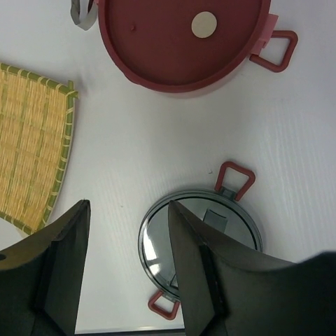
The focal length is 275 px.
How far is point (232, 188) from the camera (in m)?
0.308
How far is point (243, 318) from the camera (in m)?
0.059
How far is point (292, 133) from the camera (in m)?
0.283
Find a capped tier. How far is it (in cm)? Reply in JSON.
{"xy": [178, 50], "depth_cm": 24.2}
